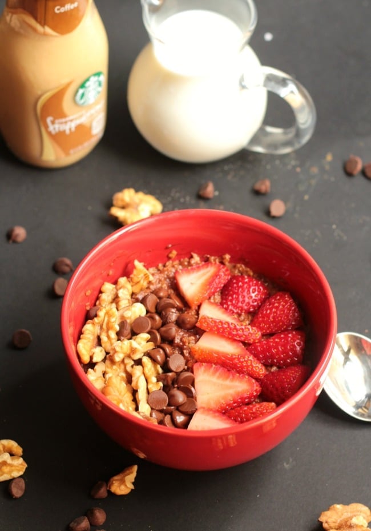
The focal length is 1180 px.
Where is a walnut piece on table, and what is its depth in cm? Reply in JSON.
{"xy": [133, 206], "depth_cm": 71.6}
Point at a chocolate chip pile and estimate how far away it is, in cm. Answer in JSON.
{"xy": [169, 355], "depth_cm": 61.4}
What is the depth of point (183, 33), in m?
0.707
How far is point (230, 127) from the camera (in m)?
0.719
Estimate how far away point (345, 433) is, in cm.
63.9
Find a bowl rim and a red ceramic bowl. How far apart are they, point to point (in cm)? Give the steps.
Bowl rim: at (226, 217), depth ≈ 63.6 cm
Red ceramic bowl: at (203, 241), depth ≈ 65.4 cm
Gap in the image plane ≈ 1.8 cm
Depth gap = 65.4 - 63.6 = 1.8 cm
Straight-line distance = sqrt(gap in the image plane^2 + depth gap^2) = sqrt(1.8^2 + 1.8^2) = 2.5 cm
